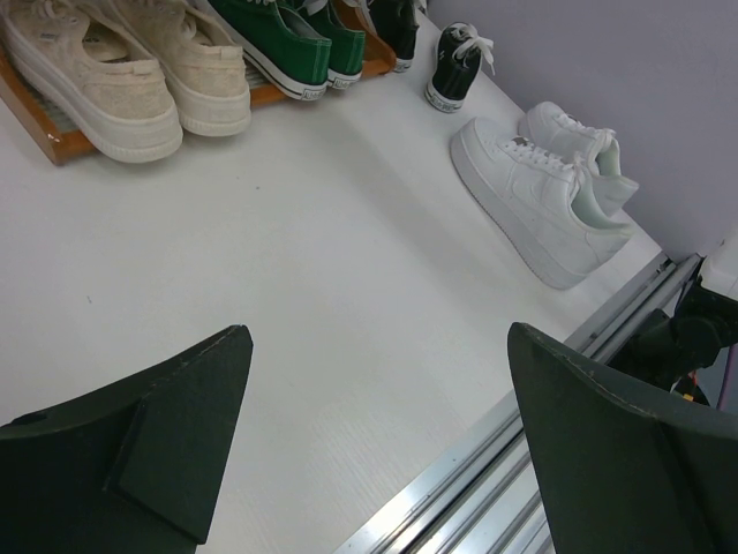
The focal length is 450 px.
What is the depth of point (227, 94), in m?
0.45
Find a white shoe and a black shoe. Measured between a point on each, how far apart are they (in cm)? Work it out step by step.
White shoe: pixel (539, 196), depth ≈ 55.3 cm
Black shoe: pixel (459, 51), depth ≈ 70.1 cm
Gap in the image plane ≈ 26.4 cm
Depth gap = 70.1 - 55.3 = 14.8 cm
Total distance = sqrt(gap in the image plane^2 + depth gap^2) = sqrt(26.4^2 + 14.8^2) = 30.3 cm
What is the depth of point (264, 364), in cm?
39.1
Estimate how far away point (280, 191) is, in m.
0.50
